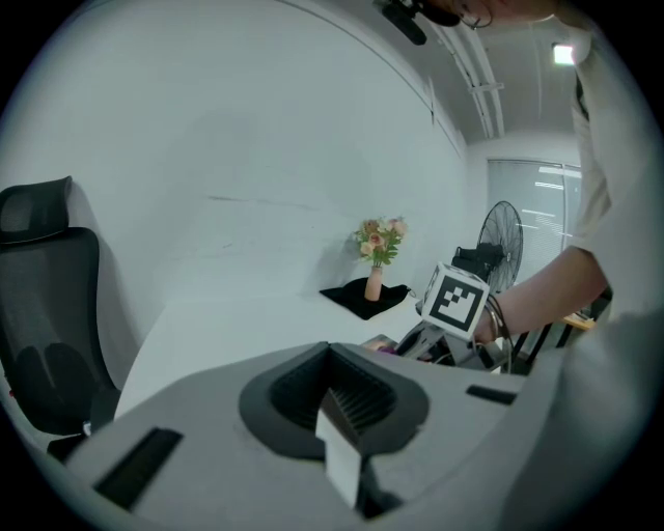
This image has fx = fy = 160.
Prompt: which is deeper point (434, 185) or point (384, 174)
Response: point (434, 185)

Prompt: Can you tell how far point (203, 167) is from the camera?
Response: 30.6 cm

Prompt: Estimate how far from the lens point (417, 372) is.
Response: 6.3 cm

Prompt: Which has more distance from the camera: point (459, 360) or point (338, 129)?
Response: point (338, 129)

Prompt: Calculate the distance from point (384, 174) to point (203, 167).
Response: 73.0 cm

